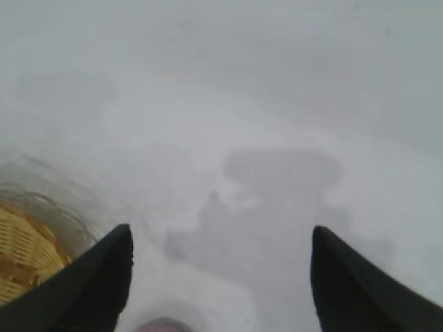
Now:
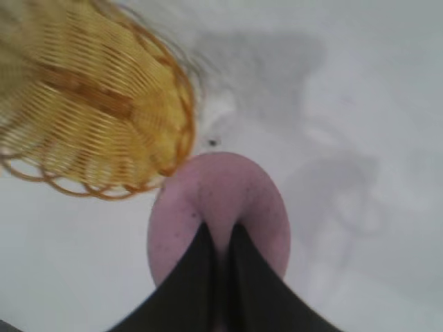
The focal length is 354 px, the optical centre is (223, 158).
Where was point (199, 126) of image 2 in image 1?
hidden
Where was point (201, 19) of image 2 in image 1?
[96, 195]
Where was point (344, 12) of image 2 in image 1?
[206, 178]
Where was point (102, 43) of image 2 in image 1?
[12, 226]
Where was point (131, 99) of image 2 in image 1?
[35, 270]
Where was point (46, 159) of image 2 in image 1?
out of view
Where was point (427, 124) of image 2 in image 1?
[293, 264]
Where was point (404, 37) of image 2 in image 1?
[257, 192]
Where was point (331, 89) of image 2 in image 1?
[206, 241]
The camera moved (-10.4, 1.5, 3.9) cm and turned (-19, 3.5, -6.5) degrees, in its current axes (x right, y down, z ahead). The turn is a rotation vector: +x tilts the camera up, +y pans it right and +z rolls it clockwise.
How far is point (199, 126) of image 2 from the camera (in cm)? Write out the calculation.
Same point in image 1: hidden, so can't triangulate
Depth ≈ 25.2 cm
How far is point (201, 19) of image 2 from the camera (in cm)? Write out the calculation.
Same point in image 1: (96, 195)
Lens distortion: small
With the camera's turn undone = (96, 195) rotated by (19, -3.5, 6.5) degrees = (70, 59)
Disparity in x = 70 − 201 = -131 px
Pixels from centre = 70 − 223 = -153 px
Depth = (focal length × move right − pixels from centre × move ahead) / disparity = (354 × (-10.4) − (-153) × 3.9) / (-131) = (-3681.6 − (-596.7)) / (-131) = -3084.9 / (-131) = 23.5 cm
